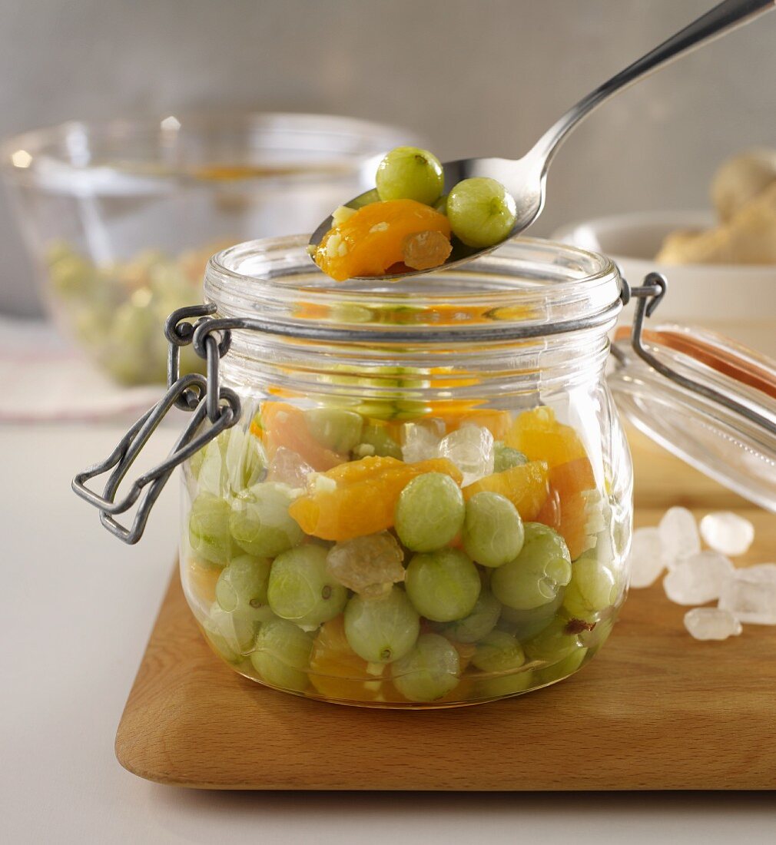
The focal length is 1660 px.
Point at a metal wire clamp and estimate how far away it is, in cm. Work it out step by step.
Location: (230, 405)
Opposite edges: (73, 481), (651, 313)
Apparent size = √((651 - 73)² + (481 - 313)²) = 602 px
Physical size ≈ 13.7 cm
Depth = focal length · physical size / apparent size = 1660 · 13.7 / 602 = 37.8 cm
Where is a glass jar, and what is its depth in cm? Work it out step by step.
Location: (410, 478)
Opposite edges: (312, 697), (522, 241)
Apparent size = √((522 - 312)² + (697 - 241)²) = 502 px
Physical size ≈ 11.4 cm
Depth = focal length · physical size / apparent size = 1660 · 11.4 / 502 = 37.7 cm
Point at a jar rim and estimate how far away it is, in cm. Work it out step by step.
Location: (421, 299)
Opposite edges: (204, 289), (617, 296)
Apparent size = √((617 - 204)² + (296 - 289)²) = 413 px
Physical size ≈ 9.4 cm
Depth = focal length · physical size / apparent size = 1660 · 9.4 / 413 = 37.8 cm
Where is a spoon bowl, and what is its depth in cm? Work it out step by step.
Location: (459, 170)
Opposite edges: (312, 245), (543, 180)
Apparent size = √((543 - 312)² + (245 - 180)²) = 240 px
Physical size ≈ 6.4 cm
Depth = focal length · physical size / apparent size = 1660 · 6.4 / 240 = 44.3 cm
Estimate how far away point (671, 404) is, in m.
0.429
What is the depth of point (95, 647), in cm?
44.5
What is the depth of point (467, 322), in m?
0.369
